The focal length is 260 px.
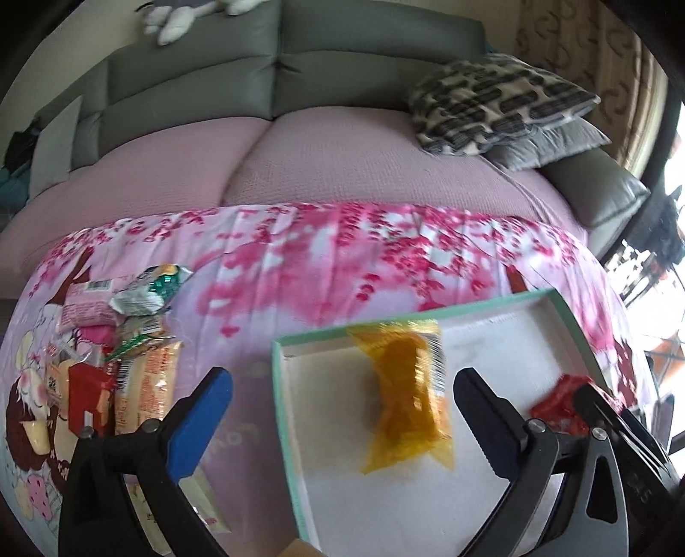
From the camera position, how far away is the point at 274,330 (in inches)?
8.45

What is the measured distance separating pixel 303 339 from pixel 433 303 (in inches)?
5.01

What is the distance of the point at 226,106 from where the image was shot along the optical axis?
63.6 cm

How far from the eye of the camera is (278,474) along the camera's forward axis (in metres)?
0.146

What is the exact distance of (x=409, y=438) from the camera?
133 millimetres

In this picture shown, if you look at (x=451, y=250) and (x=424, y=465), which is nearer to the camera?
(x=424, y=465)

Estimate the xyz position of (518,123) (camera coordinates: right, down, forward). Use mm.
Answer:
(336, -325, 333)

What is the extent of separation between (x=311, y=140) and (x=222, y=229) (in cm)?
29.0

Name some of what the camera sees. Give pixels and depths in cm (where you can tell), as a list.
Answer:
- pink blossom-print cloth (326, 257): 26.1 cm
- orange snack packet (407, 399): 14.1 cm
- grey sofa (343, 56)

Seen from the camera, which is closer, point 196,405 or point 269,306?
point 196,405

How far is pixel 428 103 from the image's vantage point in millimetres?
420

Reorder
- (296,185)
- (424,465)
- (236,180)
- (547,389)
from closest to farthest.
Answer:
(424,465) < (547,389) < (296,185) < (236,180)

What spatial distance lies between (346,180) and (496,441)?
372mm

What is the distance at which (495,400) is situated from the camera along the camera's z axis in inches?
3.14

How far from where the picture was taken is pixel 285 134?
49.7cm

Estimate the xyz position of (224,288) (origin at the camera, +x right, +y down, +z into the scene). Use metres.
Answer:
(-0.113, -0.006, 0.236)

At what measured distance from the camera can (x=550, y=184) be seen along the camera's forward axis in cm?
44.4

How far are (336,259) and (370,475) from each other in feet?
0.640
